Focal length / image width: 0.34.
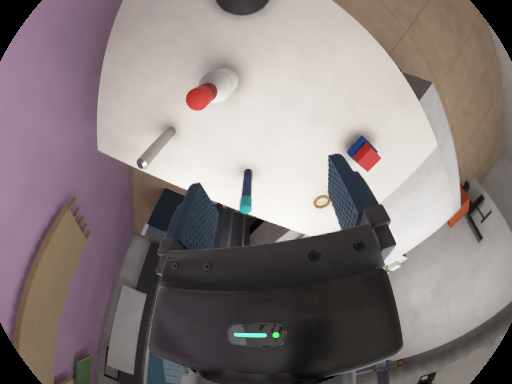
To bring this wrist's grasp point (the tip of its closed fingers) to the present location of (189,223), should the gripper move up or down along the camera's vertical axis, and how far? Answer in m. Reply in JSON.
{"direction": "down", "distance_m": 0.023}

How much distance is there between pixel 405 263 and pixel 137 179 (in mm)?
4253

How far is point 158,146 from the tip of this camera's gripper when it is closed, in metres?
0.272

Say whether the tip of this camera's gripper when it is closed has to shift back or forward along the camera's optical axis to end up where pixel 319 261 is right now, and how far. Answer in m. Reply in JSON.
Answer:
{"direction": "back", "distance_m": 0.075}

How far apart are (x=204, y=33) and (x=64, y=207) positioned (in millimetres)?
954

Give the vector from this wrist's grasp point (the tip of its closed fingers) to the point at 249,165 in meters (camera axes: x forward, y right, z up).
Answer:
(0.301, -0.025, 0.063)

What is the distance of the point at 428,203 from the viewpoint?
0.899 metres

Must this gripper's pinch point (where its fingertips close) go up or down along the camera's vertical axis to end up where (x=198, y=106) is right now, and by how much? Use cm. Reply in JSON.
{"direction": "up", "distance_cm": 8.8}

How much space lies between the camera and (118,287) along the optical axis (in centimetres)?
159.5

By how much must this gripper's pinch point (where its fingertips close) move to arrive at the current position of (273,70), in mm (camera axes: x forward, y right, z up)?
(144, 25, 230)

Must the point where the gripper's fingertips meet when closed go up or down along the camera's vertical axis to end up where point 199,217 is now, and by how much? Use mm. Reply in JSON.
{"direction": "down", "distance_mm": 21}

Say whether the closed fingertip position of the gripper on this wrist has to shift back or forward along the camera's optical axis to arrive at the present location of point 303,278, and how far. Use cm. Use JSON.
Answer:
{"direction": "back", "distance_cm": 7.8}

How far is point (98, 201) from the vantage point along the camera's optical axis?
2.992 ft

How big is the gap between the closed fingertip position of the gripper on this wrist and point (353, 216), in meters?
0.069

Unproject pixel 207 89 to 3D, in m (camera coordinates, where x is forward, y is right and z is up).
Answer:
(0.162, -0.053, 0.112)

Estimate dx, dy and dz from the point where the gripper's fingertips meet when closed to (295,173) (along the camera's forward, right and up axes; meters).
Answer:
(0.316, 0.096, 0.045)

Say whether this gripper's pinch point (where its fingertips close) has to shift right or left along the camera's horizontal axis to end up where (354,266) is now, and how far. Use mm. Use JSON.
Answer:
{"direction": "right", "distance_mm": 26}

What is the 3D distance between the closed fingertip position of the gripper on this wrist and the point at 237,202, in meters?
0.401

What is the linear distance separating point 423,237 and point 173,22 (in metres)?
2.545

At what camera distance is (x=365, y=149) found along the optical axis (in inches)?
12.90
